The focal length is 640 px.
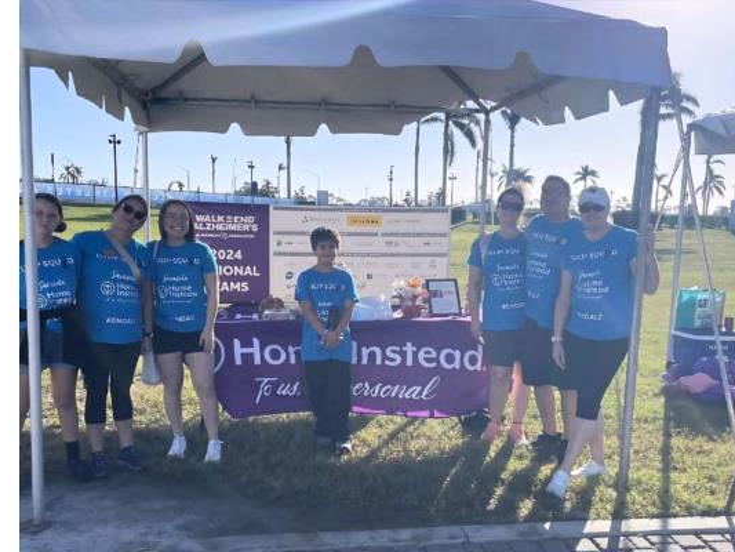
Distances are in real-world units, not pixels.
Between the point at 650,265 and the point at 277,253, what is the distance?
12.6 ft

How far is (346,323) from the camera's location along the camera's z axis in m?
4.13

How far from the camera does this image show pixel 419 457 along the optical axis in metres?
4.33

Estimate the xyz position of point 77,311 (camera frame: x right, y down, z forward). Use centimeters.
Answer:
(-162, 20, 364)

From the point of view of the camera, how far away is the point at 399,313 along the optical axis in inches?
193

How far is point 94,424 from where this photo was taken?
383cm

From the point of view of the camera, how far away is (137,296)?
3760 mm

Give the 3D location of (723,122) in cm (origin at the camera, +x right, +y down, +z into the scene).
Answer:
(287, -124, 515)

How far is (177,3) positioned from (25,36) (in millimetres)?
681

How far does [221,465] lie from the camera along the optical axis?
4094 mm

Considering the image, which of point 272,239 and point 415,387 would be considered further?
point 272,239

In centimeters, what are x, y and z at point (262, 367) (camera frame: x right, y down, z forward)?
(-74, 65, 455)

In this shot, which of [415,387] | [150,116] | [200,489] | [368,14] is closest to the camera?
[368,14]

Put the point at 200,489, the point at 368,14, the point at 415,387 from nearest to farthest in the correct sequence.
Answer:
the point at 368,14, the point at 200,489, the point at 415,387

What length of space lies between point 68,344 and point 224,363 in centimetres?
112

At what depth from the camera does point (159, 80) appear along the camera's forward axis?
575 cm

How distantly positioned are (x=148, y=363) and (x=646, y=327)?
8.15 metres

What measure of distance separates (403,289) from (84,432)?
2.56 metres

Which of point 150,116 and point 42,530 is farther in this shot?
point 150,116

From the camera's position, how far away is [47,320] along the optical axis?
3.50m

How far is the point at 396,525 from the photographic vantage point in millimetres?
3400

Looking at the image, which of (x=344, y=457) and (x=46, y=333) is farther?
(x=344, y=457)

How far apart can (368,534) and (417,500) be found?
0.47 meters
